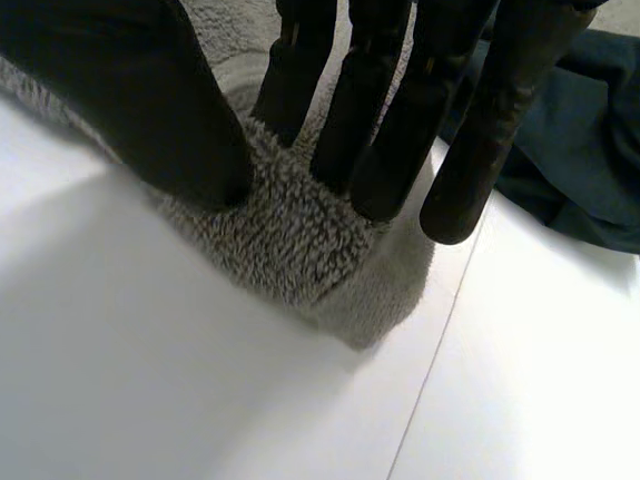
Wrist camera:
How much distance separates the camera from the spot at (167, 479)? Round it.

Around 11cm.

Say whether the spot at (11, 302) is located less than 5.2cm from the camera that shot this.

No.

Estimate the camera's range to the spot at (66, 293). Round it.

I'd say 11cm.

How far off is the spot at (26, 387) from whoever took this picture? Round it.

Roughly 10cm from the viewpoint.

How far does the camera sit from the spot at (337, 442)? Round it.

I'd say 13cm.

Range to the spot at (269, 430)? Round it.

Looks like 13cm.

How far does the camera sit from the spot at (316, 419)? Round it.

Estimated at 13cm.

